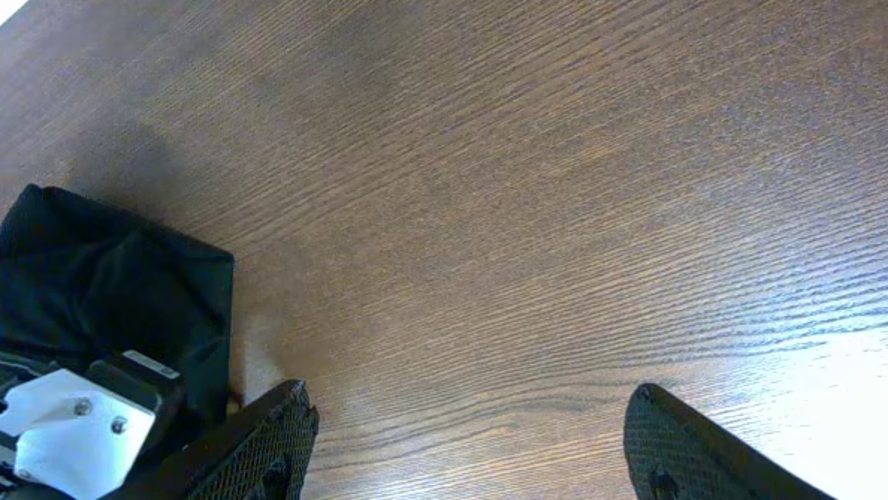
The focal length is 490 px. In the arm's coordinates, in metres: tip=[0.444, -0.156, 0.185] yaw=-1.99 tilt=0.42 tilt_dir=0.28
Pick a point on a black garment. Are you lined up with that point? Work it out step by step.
Black garment: at (111, 285)
Going straight down, the gripper lands at: (563, 253)
Offset right in the image ≈ -0.304 m
Offset up in the image ≈ -0.032 m
Image right, in the arm's axes = (cos(yaw), sin(yaw)) = (cos(-1.99), sin(-1.99)) = (-0.407, -0.913)
Image up, in the arm's axes = (-sin(yaw), cos(yaw)) = (0.913, -0.407)
Move = offset right · image right + offset up · image up = -0.304 · (-0.407, -0.913) + (-0.032) · (0.913, -0.407) = (0.095, 0.291) m
Goal = tip + move = (0.444, -0.156) + (0.095, 0.291) = (0.539, 0.135) m
Length of the move = √(0.095² + 0.291²) = 0.306 m
Lined up (within 0.02 m)? 0.306 ≥ 0.02, so no
